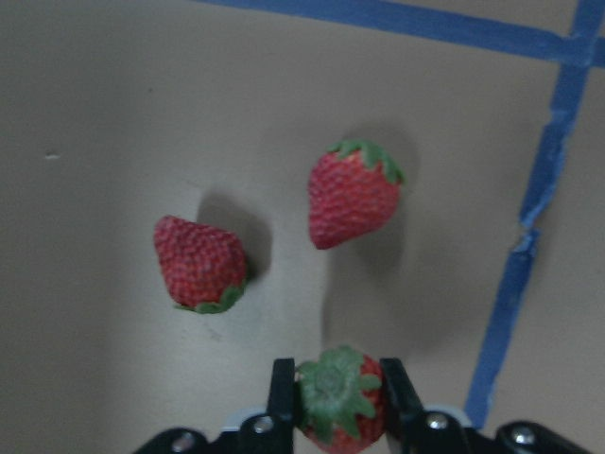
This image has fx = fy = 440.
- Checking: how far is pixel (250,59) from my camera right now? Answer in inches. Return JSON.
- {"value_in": 6.4}
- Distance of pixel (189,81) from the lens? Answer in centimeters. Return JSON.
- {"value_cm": 16.7}
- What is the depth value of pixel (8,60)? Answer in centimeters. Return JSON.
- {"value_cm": 17.4}
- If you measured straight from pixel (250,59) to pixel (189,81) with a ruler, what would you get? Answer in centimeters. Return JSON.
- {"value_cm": 2.5}
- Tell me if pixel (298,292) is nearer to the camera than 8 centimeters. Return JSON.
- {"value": false}
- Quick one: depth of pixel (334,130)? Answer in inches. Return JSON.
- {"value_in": 6.4}
